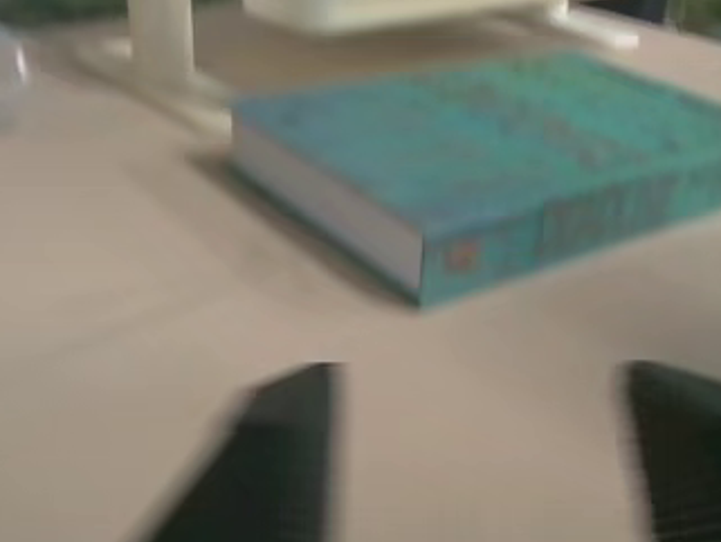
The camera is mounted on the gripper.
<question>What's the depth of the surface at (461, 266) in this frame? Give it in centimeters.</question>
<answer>34.0 centimeters or so.</answer>
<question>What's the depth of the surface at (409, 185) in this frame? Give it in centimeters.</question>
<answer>36.2 centimeters or so.</answer>
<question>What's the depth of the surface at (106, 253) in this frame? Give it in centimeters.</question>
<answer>38.1 centimeters or so.</answer>
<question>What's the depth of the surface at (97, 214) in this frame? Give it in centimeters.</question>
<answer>41.5 centimeters or so.</answer>
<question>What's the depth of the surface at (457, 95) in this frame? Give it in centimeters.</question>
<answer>47.9 centimeters or so.</answer>
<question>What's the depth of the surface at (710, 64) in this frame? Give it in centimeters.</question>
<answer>69.8 centimeters or so.</answer>
